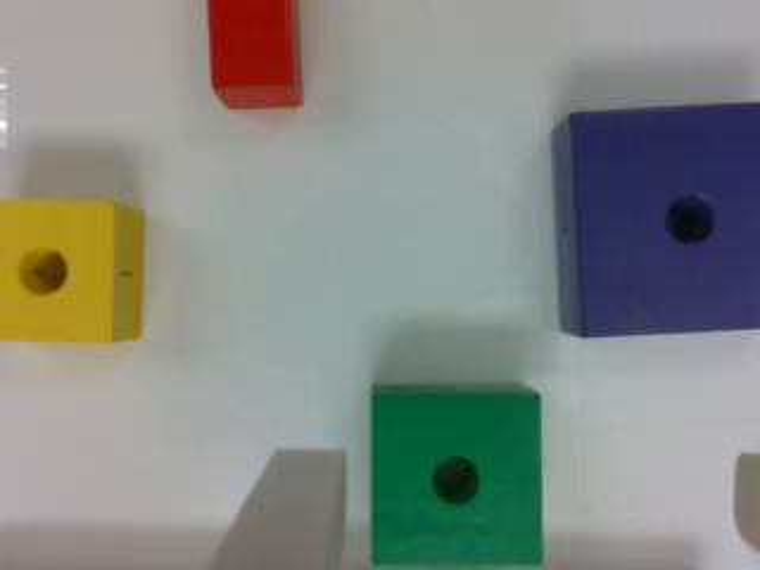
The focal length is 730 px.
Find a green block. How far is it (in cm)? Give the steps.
Pixel: (454, 447)
Edge pixels: (374, 473), (540, 473)
Apparent size = 540 - 374 = 166 px
Actual size ≈ 5.6 cm
Distance = focal length × actual size / apparent size = 730 × 5.6 / 166 = 24.6 cm
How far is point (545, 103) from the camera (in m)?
0.276
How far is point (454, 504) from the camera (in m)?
0.247
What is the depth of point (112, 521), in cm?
27.5
